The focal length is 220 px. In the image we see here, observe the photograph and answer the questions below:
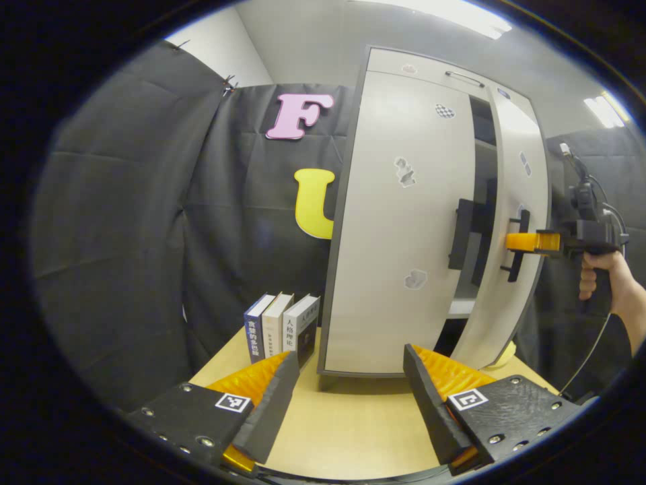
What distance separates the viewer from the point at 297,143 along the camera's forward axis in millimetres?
887

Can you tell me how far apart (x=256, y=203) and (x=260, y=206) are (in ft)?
0.071

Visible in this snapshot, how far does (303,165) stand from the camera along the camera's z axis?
0.890 metres

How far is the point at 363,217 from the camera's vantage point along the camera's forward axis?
398 millimetres

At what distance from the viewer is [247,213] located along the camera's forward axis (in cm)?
89.7

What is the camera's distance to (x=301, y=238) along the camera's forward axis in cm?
89.9

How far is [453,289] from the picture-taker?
0.395 meters

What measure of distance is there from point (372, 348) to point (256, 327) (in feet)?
0.951

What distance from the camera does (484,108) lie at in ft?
1.147

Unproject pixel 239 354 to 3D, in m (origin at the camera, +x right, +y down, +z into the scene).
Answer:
(-0.297, 0.425, 0.600)

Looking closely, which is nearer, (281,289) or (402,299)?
(402,299)

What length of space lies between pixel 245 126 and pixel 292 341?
1.069m

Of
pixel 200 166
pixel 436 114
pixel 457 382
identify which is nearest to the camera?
pixel 457 382

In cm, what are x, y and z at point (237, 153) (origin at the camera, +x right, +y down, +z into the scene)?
(-41.9, -47.6, 88.6)

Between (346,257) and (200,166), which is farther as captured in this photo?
(200,166)

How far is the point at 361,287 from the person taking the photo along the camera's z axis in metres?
0.417

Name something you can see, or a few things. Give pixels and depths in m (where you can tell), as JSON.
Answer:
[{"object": "wooden table", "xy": [349, 417]}, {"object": "pale shoe cabinet", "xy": [389, 222], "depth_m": 0.394}]

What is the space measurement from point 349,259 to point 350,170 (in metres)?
0.194
